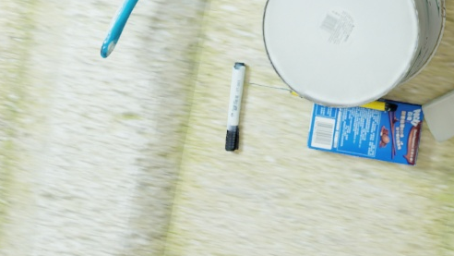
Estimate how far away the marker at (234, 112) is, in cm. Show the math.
Edge pixels: (239, 62), (231, 151)
True size parallel to the image plane ~ 12.9 cm
Size in pixels = sqrt((239 - 231)**2 + (151 - 62)**2) = 89 px
Focal length ~ 850 px
Distance from the camera = focal length * true size / size in pixels = 850 * 12.9 / 89 = 123.2 cm
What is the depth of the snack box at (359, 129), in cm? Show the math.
Edge pixels: (311, 118), (420, 135)
True size parallel to the image plane ~ 15.6 cm
Size in pixels = sqrt((420 - 311)**2 + (135 - 118)**2) = 110 px
Distance from the camera = focal length * true size / size in pixels = 850 * 15.6 / 110 = 120.5 cm
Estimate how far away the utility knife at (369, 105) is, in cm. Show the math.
Edge pixels: (248, 86), (390, 106)
True size parallel to the image plane ~ 19.9 cm
Size in pixels = sqrt((390 - 248)**2 + (106 - 86)**2) = 143 px
Distance from the camera = focal length * true size / size in pixels = 850 * 19.9 / 143 = 118.3 cm
